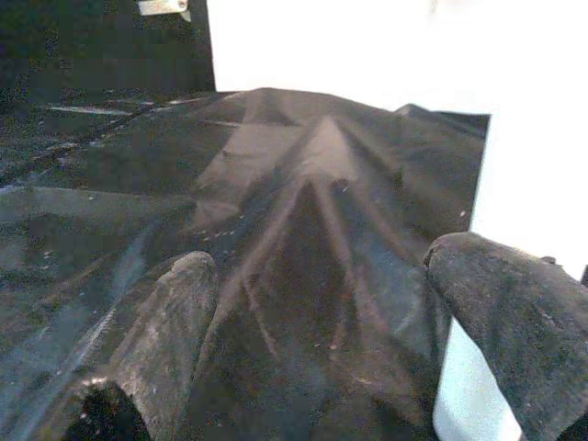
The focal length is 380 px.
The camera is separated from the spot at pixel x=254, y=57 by 25 inches.
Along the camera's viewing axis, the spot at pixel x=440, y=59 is 23 inches out.
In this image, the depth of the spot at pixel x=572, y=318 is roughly 2 inches.
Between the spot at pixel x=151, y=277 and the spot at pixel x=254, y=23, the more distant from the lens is the spot at pixel x=254, y=23.
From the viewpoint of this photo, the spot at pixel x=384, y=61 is 24 inches away.
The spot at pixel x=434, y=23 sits 22 inches from the camera.
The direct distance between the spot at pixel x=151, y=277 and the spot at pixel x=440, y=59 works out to 25 inches.
